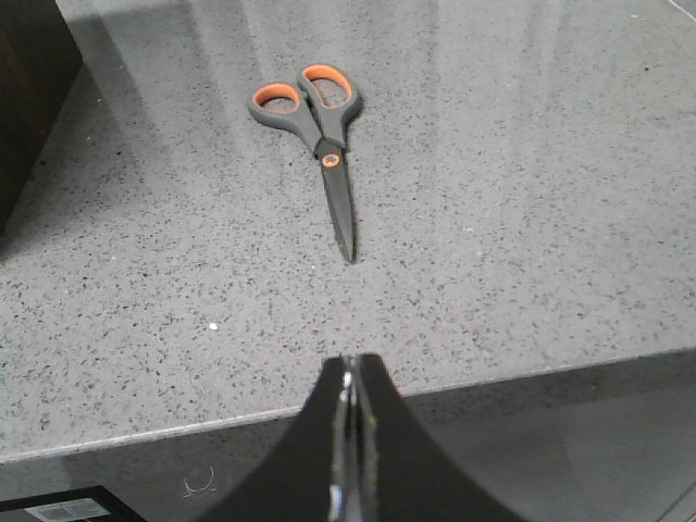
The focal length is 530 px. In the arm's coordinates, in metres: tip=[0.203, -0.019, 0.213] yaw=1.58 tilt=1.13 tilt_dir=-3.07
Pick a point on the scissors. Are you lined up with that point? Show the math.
Scissors: at (324, 136)
Where the gripper would land if lowered vertically: below the picture
Error right in the picture ≈ -0.026 m
Error up in the picture ≈ 0.241 m
Picture right, in the arm's axes = (cos(yaw), sin(yaw)) = (cos(1.58), sin(1.58)) = (-0.009, 1.000)
Picture up, in the arm's axes = (-sin(yaw), cos(yaw)) = (-1.000, -0.009)
Move = error right × picture right + error up × picture up = -0.026 × (-0.009, 1.000) + 0.241 × (-1.000, -0.009) = (-0.241, -0.028) m
Target = tip + move = (0.203, -0.019) + (-0.241, -0.028) = (-0.038, -0.047) m
Length of the move = √((-0.241)² + (-0.028)²) = 0.243 m
Lined up (within 0.02 m)? 0.243 ≥ 0.02, so no
